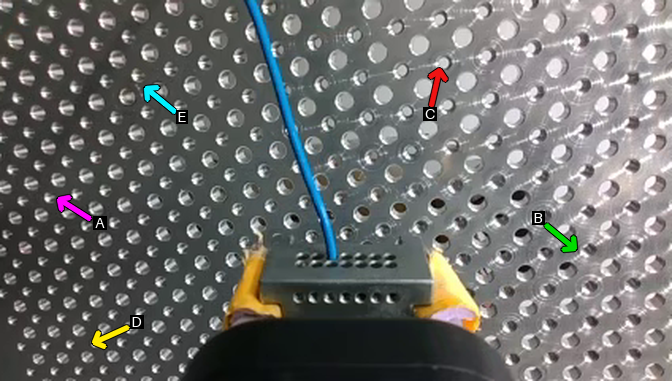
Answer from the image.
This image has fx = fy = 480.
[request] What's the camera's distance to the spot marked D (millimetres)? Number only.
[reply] 320
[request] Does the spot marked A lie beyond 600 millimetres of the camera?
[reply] No.
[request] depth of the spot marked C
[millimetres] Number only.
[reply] 229
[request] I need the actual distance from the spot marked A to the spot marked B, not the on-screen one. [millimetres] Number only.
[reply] 293
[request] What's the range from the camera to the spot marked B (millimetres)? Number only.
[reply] 240
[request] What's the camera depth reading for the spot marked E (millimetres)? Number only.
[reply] 261
